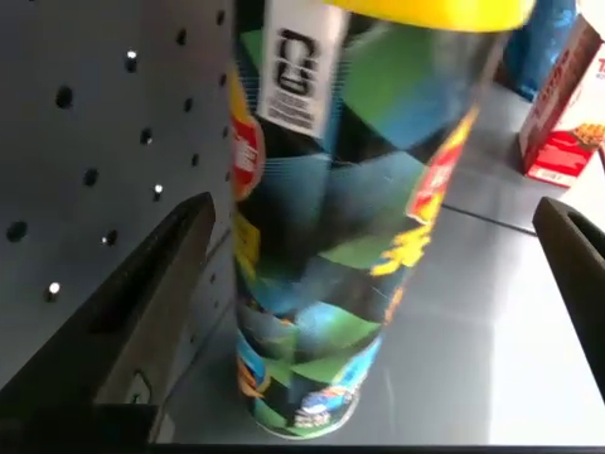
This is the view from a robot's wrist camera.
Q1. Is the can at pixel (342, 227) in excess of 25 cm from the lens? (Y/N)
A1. N.

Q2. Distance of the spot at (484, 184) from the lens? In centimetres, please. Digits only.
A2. 36.5

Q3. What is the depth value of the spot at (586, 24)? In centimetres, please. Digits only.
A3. 32.6

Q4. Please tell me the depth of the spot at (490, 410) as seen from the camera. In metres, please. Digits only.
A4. 0.207

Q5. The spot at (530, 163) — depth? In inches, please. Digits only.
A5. 15.0

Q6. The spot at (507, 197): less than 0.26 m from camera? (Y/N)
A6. N.

